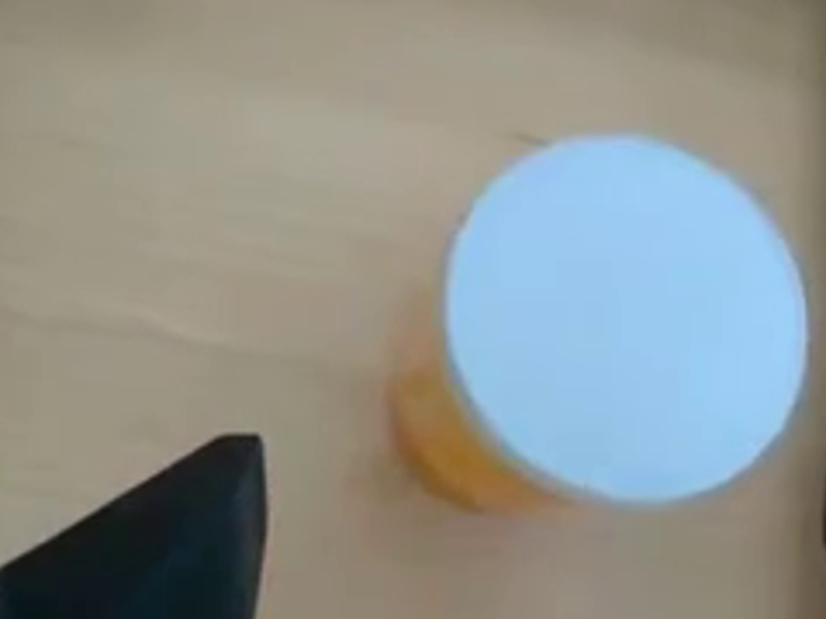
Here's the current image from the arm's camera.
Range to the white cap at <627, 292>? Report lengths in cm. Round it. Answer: That's 13 centimeters.
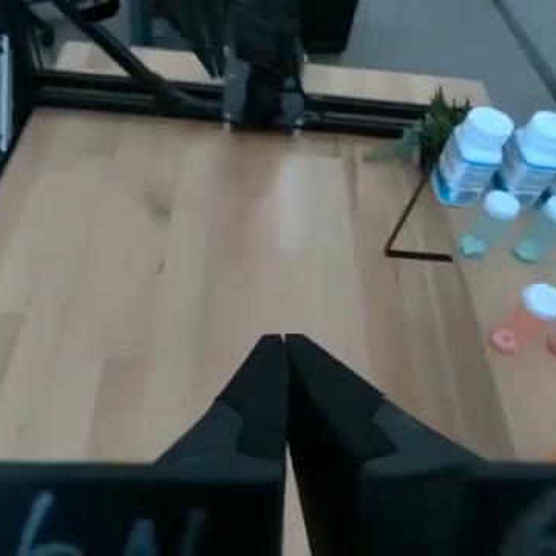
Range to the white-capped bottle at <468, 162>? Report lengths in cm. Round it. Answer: That's 45 centimeters.
